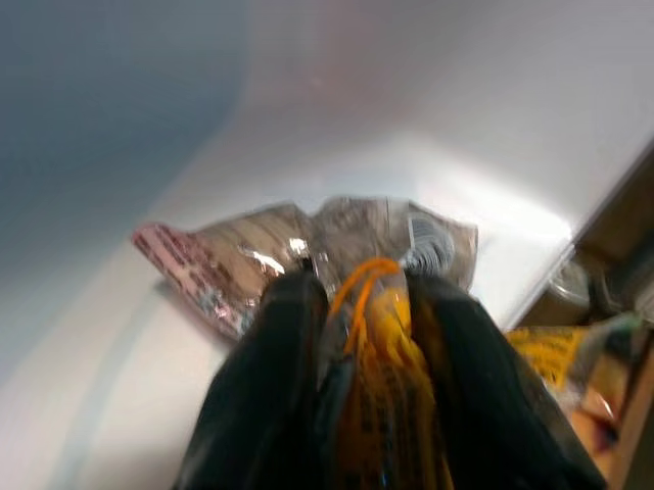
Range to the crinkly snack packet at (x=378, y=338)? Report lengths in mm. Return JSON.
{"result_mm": 85}
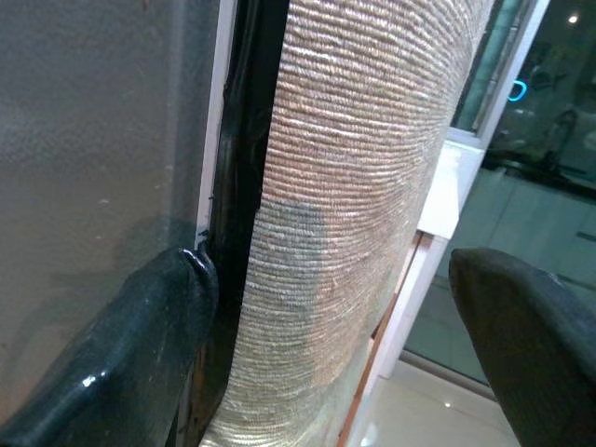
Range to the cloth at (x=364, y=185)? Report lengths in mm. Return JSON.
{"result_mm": 96}
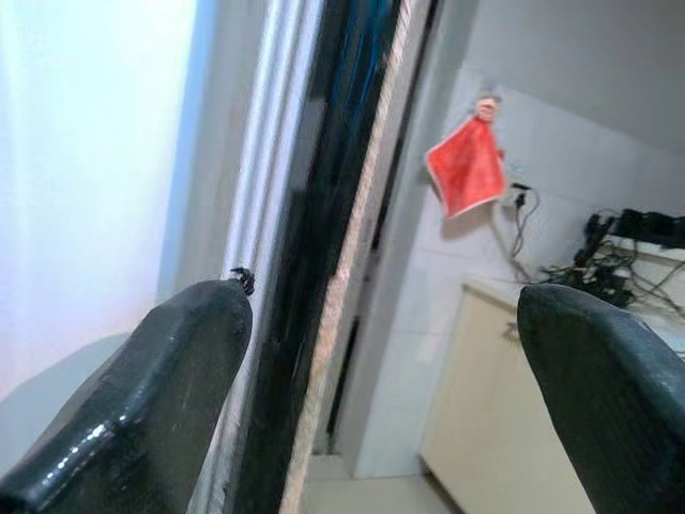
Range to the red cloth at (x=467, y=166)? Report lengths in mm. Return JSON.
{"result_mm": 952}
